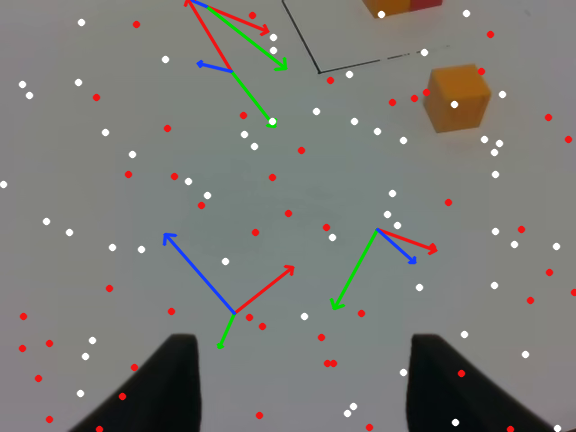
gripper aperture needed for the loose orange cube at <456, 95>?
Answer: approximately 56 millimetres
